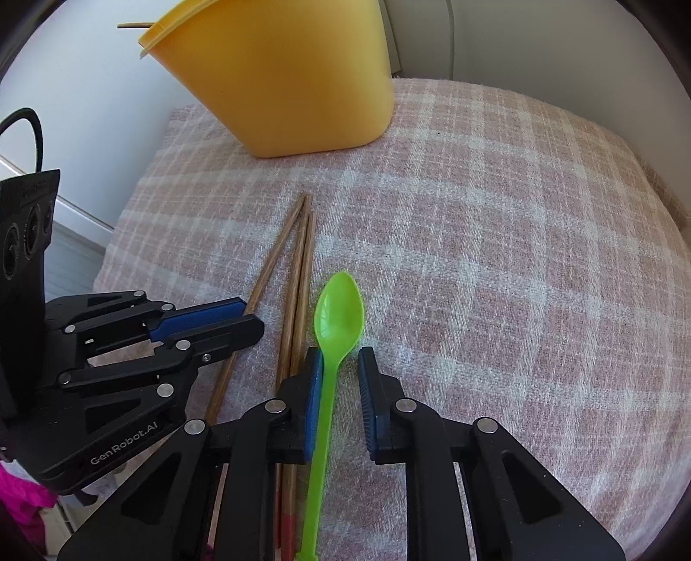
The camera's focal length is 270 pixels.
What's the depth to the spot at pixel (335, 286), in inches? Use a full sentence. In this image, the depth of the spot at pixel (335, 286) is roughly 5.3 inches.
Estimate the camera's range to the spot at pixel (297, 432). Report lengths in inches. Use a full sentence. The spot at pixel (297, 432) sits 2.8 inches from the camera.
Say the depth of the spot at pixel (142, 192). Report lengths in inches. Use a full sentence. From the lens, the spot at pixel (142, 192) is about 9.9 inches away.
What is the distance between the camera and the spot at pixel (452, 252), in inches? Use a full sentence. The camera sees the spot at pixel (452, 252) at a depth of 5.0 inches.
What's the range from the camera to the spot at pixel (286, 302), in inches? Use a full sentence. The spot at pixel (286, 302) lies at roughly 5.7 inches from the camera.
